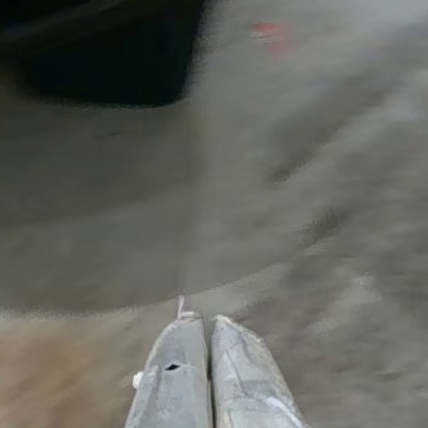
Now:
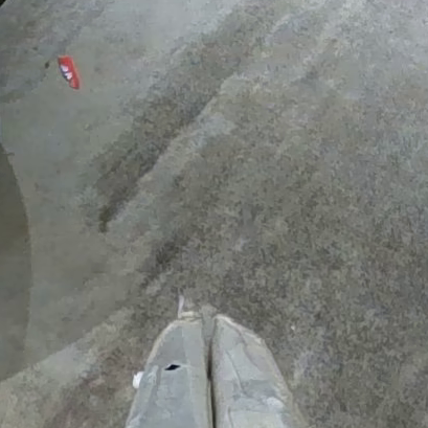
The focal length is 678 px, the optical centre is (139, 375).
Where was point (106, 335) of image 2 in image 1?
[259, 284]
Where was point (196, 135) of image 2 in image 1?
[380, 117]
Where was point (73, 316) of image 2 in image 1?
[232, 260]
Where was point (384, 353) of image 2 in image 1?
out of view
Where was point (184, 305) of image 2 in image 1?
[343, 270]
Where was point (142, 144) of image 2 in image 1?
[326, 116]
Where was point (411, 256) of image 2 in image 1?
out of view
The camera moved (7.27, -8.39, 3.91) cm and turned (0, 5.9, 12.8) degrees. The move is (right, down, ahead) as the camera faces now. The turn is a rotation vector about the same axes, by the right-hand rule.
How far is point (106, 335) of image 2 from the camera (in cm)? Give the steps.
Match in image 1: (259, 284)
Lens distortion: small
Without the rotation = (259, 284) rotated by (0, -5.9, -12.8) degrees = (166, 269)
Parallax in y = 269 − 335 = -66 px
Pixels from centre = 269 − 375 = -106 px
Depth = (focal length × move down − pixels from centre × move ahead) ÷ parallax = (678 × (-8.39) − (-106) × 3.91) ÷ (-66) = (-5688.42 − (-414.46)) ÷ (-66) = -5273.96 ÷ (-66) = 79.9 cm
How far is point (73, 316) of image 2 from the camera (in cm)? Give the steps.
Match in image 1: (232, 260)
Lens distortion: small
Without the rotation = (232, 260) rotated by (0, -5.9, -12.8) degrees = (135, 251)
Parallax in y = 251 − 316 = -65 px
Pixels from centre = 251 − 375 = -124 px
Depth = (focal length × move down − pixels from centre × move ahead) ÷ parallax = (678 × (-8.39) − (-124) × 3.91) ÷ (-65) = (-5688.42 − (-484.84)) ÷ (-65) = -5203.58 ÷ (-65) = 80.1 cm
